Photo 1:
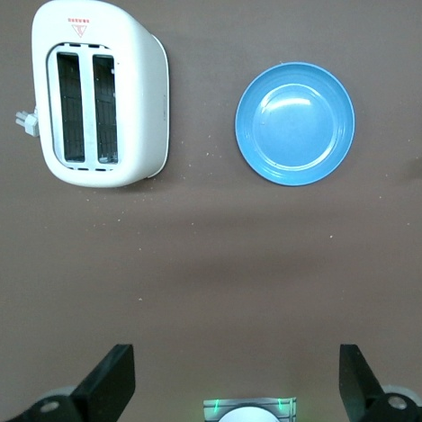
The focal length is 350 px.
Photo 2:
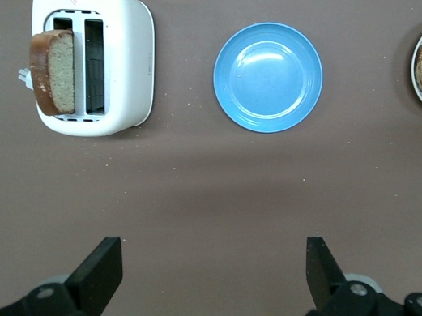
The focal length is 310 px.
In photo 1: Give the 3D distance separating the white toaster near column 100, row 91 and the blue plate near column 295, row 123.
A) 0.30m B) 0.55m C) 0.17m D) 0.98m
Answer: A
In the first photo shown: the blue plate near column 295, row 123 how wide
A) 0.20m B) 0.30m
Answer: A
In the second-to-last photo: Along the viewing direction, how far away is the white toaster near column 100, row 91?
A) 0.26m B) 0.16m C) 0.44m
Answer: C
